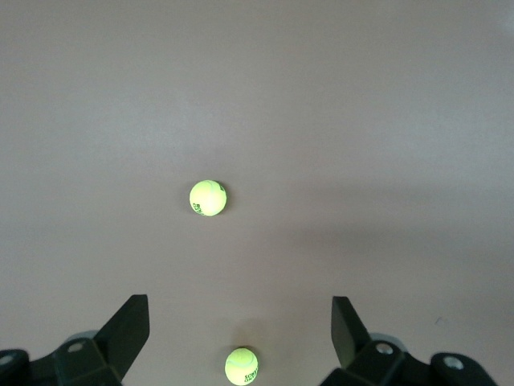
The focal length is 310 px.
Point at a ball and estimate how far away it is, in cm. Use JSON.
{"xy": [242, 365], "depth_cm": 61.2}
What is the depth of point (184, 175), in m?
0.62
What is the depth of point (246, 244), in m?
0.64
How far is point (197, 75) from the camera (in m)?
0.60
